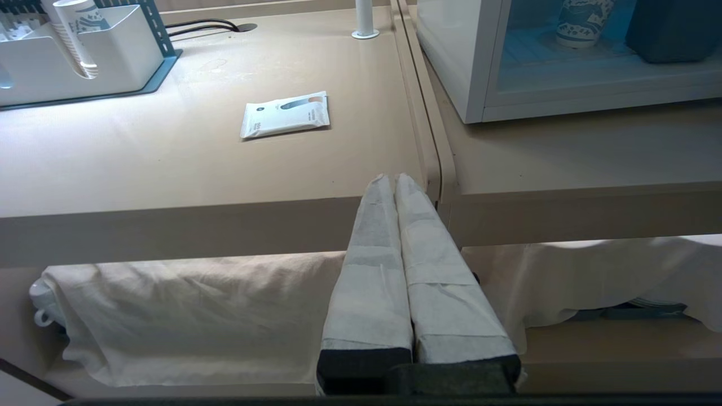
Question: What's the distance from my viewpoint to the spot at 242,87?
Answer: It's 625 mm away.

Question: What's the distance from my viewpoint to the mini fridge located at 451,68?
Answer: It's 491 mm away.

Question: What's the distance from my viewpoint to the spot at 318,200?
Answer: It's 407 mm away.

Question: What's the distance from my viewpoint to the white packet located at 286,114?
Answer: It's 533 mm away.

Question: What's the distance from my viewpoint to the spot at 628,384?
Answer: It's 804 mm away.

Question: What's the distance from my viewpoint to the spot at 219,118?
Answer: It's 554 mm away.

